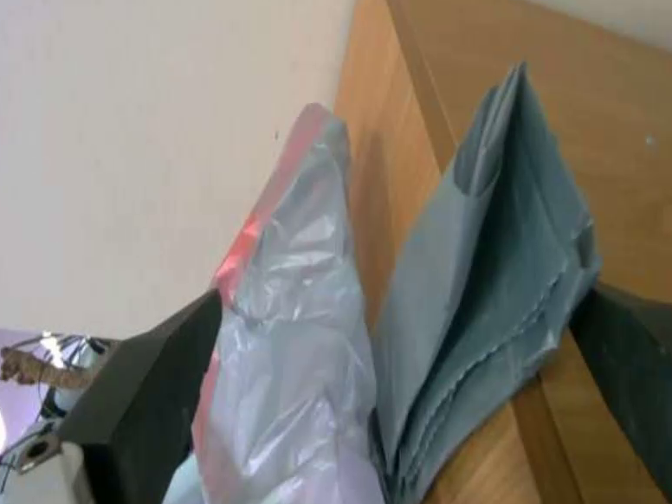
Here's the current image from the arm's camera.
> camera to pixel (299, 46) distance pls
approx. 0.357 metres
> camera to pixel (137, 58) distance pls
approx. 0.352 metres
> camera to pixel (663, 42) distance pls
approx. 0.380 metres
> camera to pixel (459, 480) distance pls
approx. 0.136 metres
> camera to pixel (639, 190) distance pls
approx. 0.201 metres
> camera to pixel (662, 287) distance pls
approx. 0.163 metres
